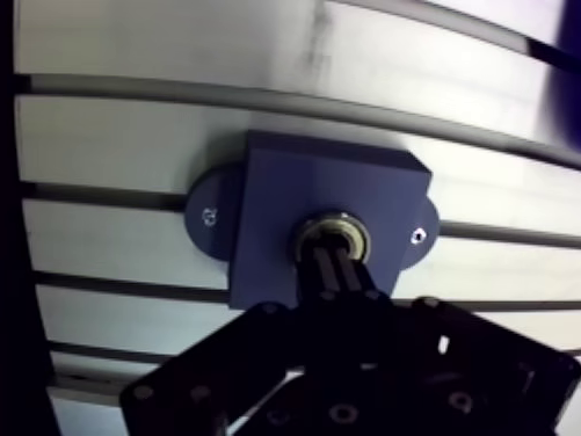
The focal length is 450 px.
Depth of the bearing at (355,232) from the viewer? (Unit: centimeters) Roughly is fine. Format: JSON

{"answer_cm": 18}

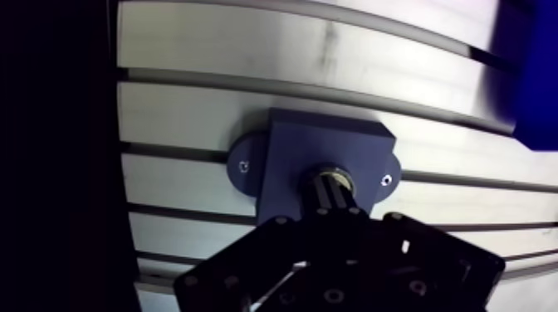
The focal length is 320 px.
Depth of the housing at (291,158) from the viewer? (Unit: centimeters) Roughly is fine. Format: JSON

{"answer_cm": 18}

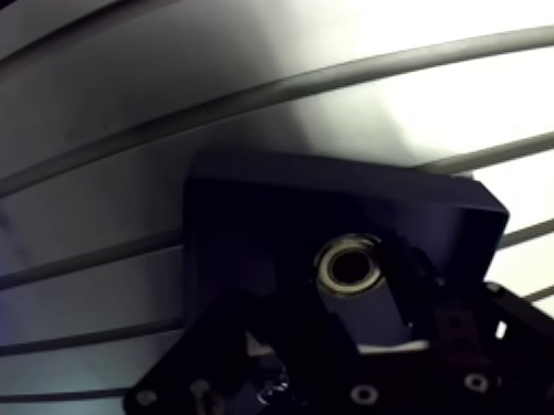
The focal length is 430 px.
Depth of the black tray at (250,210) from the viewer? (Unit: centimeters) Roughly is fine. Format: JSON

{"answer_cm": 16}

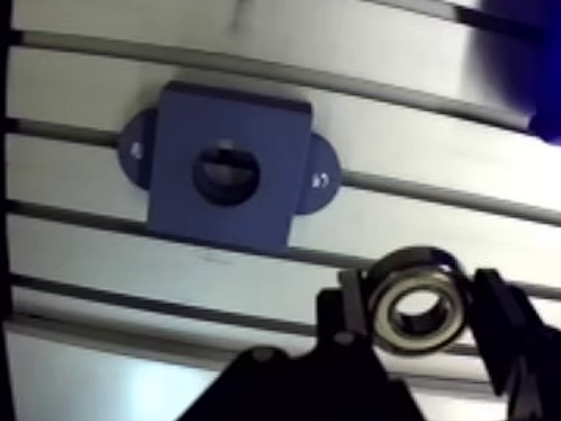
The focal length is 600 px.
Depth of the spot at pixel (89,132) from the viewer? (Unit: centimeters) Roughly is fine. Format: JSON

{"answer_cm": 32}

